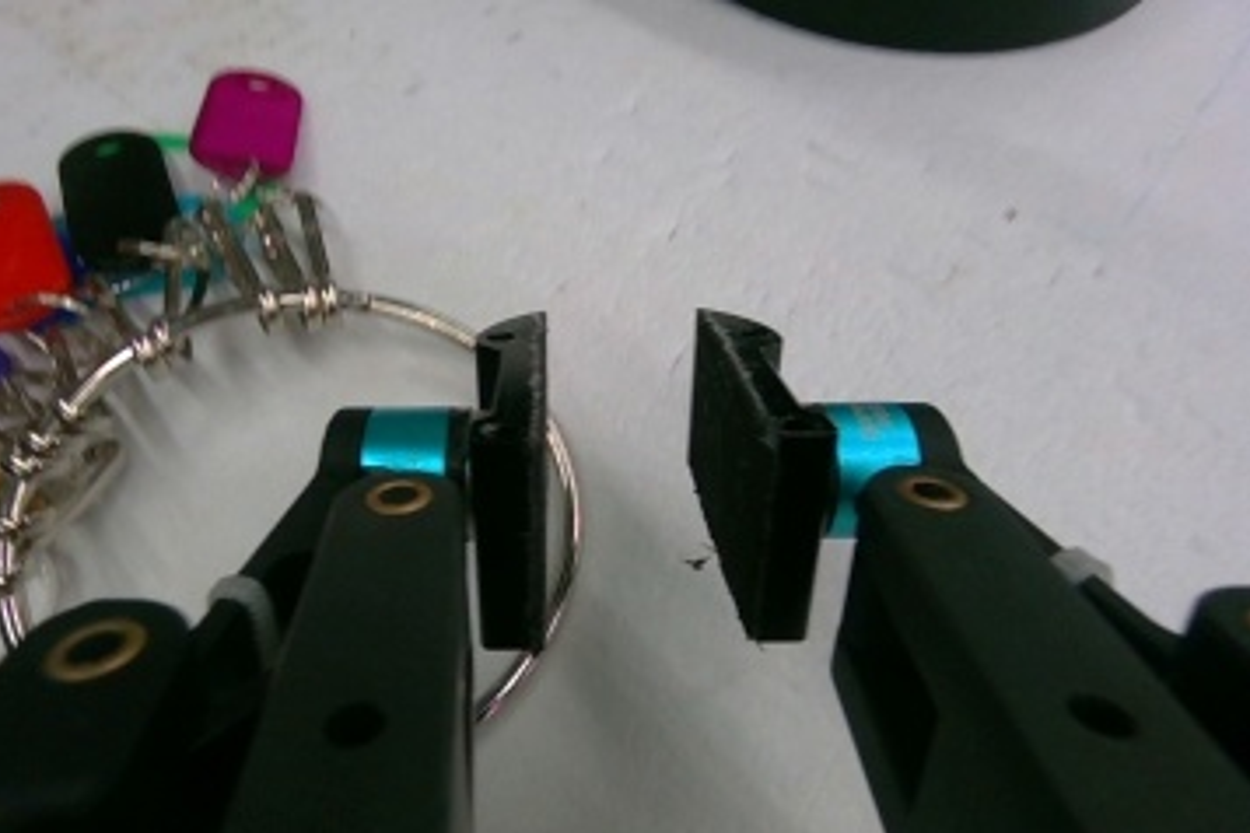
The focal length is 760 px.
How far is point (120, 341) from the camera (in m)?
0.137
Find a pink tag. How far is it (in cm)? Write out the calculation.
Pixel: (243, 138)
Endpoints: (200, 109), (296, 141)
Apparent span = sqrt((296 - 200)**2 + (141 - 109)**2) = 101 px
Real span ~ 2.2 cm
Depth = focal length * real span / apparent span = 760 * 2.2 / 101 = 16.6 cm
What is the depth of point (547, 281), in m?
0.157
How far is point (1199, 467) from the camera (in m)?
0.131
